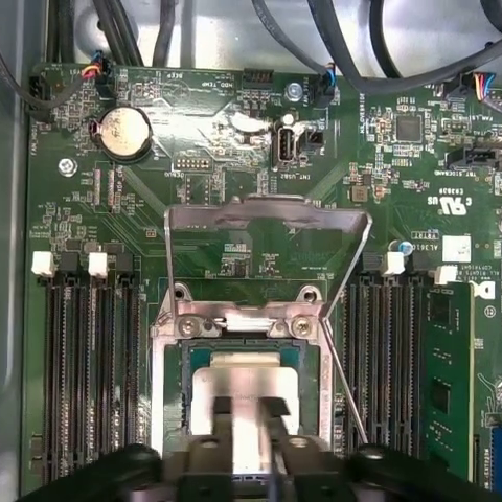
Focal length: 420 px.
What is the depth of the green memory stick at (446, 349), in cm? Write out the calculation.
Actual span ≈ 7.0 cm
Endpoints: (446, 463), (447, 284)
Span in pixels = √((447 − 446)² + (463 − 284)²) = 179 px
Depth = focal length × actual span ÷ span in pixels = 420 × 7.0 ÷ 179 = 16.4 cm
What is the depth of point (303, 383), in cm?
17.4
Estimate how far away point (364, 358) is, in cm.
17.8
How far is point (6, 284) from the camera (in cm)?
16.1
